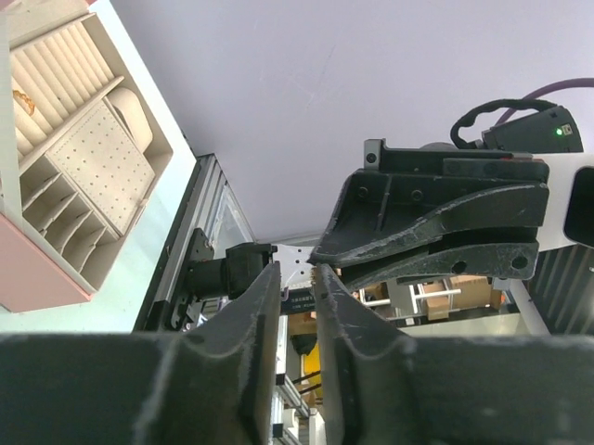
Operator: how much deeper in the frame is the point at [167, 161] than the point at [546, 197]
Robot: Something like 26.0 cm.
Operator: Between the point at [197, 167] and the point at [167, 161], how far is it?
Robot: ~31.8 cm
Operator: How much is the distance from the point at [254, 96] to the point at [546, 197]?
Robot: Estimated: 61.2 cm.
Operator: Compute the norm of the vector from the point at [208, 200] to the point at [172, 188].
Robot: Approximately 12.8 cm.
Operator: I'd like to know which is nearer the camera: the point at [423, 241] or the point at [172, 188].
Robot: The point at [423, 241], by the look of it.
